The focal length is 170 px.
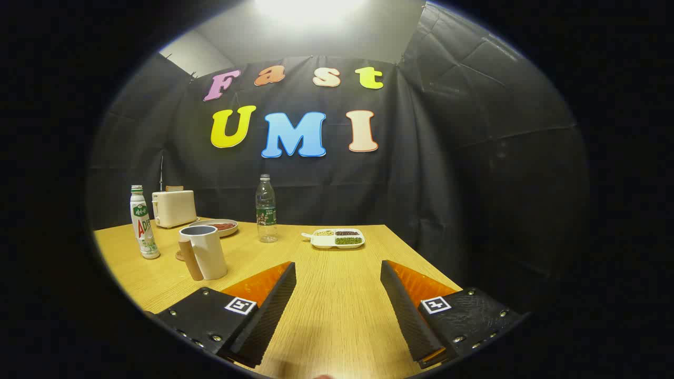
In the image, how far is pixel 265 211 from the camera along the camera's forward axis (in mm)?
478

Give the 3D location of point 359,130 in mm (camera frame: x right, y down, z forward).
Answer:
(94, -399, 850)

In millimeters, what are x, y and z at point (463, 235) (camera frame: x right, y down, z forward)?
(517, 190, 587)

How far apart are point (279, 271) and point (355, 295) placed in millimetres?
160

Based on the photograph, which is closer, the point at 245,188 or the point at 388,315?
the point at 388,315

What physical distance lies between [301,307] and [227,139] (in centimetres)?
105.4

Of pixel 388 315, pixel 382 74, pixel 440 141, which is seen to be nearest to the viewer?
pixel 388 315

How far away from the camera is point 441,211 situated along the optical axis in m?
0.688

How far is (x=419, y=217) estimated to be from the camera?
0.799m

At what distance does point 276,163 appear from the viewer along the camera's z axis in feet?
2.796

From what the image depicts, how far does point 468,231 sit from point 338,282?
0.607 meters

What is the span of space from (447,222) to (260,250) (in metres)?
0.737

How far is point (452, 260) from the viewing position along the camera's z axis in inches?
24.04

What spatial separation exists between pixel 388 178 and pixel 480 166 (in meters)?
0.473

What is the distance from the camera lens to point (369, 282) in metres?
0.261

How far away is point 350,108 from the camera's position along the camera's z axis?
0.846m

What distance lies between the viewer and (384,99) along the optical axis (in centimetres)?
82.8

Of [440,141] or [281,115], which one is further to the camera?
[281,115]

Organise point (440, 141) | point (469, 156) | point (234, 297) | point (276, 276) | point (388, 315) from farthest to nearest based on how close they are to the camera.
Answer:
point (440, 141)
point (469, 156)
point (388, 315)
point (276, 276)
point (234, 297)

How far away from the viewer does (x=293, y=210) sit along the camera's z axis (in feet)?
2.856

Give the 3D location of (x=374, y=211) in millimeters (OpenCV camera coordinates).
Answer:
(171, 90, 880)

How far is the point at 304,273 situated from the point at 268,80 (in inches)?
49.43

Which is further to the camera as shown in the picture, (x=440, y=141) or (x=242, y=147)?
(x=242, y=147)
